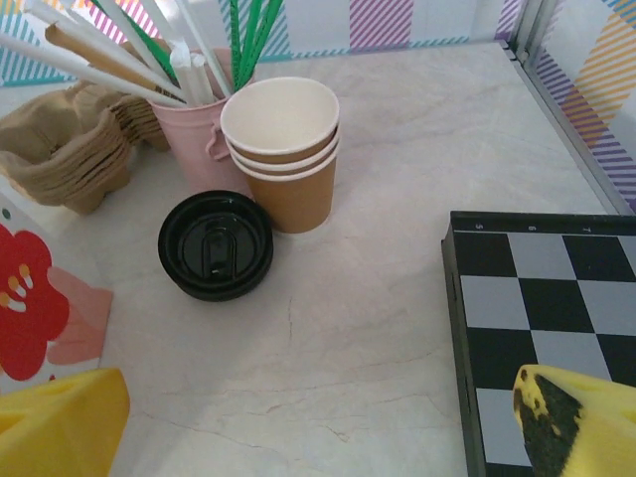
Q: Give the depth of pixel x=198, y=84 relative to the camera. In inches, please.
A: 10.6 inches
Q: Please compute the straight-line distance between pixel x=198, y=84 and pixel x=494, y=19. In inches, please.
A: 19.4 inches
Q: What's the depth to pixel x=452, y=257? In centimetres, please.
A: 30.0 centimetres
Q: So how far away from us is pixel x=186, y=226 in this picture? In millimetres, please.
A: 329 millimetres
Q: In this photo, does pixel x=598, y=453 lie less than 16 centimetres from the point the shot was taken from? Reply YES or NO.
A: YES
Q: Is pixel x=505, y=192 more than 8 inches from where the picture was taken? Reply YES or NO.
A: YES
